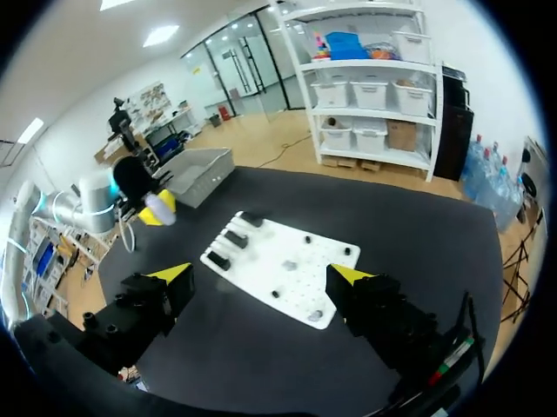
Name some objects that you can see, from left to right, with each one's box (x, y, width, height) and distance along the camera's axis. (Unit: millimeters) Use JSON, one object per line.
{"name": "gray plastic crate", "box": [154, 149, 81, 59], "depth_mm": 725}
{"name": "white pegboard", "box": [200, 212, 160, 117], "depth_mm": 317}
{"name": "black plastic peg", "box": [207, 251, 25, 20], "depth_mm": 322}
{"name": "white storage bin", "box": [311, 76, 37, 32], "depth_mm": 1225}
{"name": "white metal shelf", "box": [311, 105, 126, 22], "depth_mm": 1220}
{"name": "white storage bin", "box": [320, 120, 32, 30], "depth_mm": 1505}
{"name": "white metal shelf", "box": [320, 143, 110, 26], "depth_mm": 1187}
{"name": "white storage bin", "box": [351, 76, 37, 33], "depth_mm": 1034}
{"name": "white storage bin", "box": [353, 119, 34, 35], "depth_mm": 1283}
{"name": "cardboard box", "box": [387, 120, 30, 31], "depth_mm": 1213}

